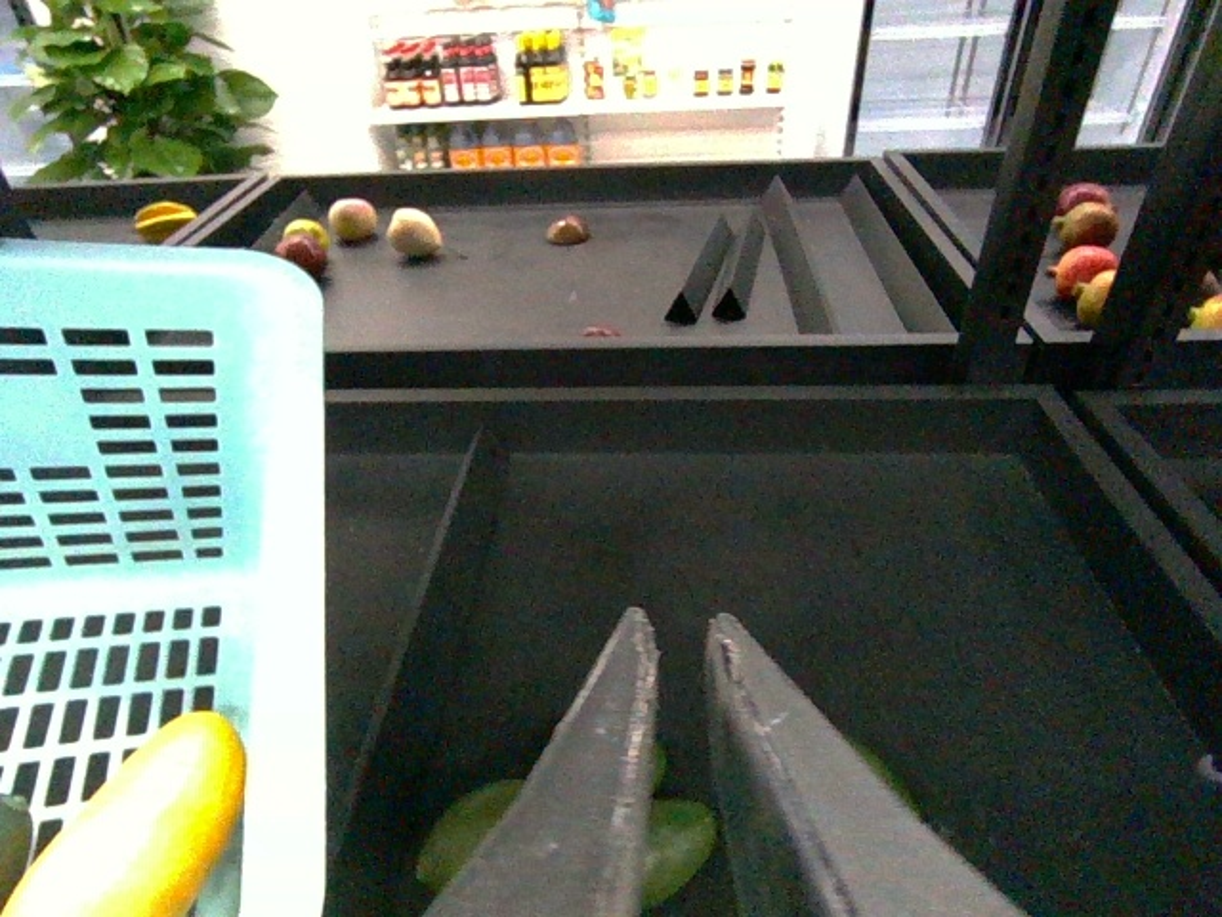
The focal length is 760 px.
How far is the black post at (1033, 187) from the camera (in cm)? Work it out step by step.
True span ~ 5.0 cm
Edge pixels: (1000, 179), (1057, 194)
Span in the image = sqrt((1057 - 1000)**2 + (194 - 179)**2) = 59 px
Depth = focal length * true span / span in the image = 760 * 5.0 / 59 = 64.4 cm
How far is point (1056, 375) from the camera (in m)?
0.83
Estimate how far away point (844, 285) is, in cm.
112.2
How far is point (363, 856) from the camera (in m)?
0.44
